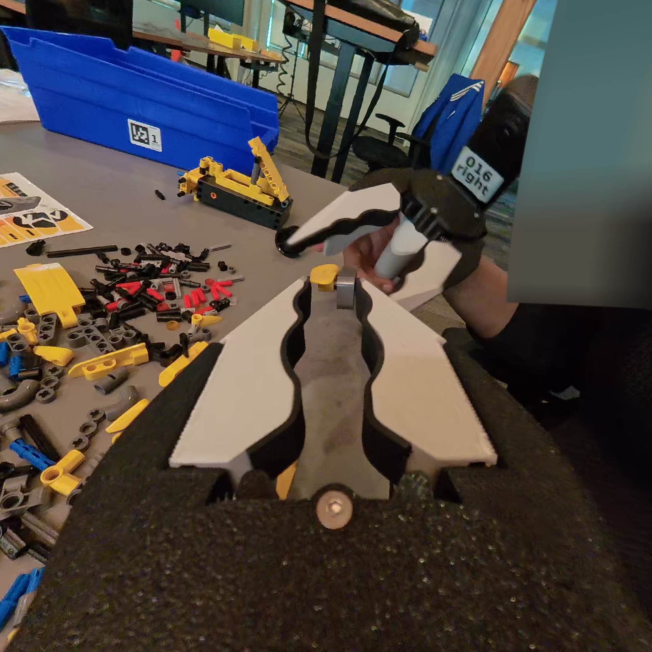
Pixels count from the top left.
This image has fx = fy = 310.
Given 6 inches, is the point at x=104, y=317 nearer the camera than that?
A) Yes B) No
B) No

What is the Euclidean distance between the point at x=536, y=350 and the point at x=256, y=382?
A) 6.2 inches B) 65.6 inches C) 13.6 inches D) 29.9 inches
C) 13.6 inches

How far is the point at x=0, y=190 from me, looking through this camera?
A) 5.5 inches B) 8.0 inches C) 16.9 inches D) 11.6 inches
D) 11.6 inches

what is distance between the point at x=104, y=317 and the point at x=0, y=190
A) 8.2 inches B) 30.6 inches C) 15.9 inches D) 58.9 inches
A) 8.2 inches

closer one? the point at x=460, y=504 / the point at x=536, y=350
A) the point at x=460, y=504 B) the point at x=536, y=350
A) the point at x=460, y=504

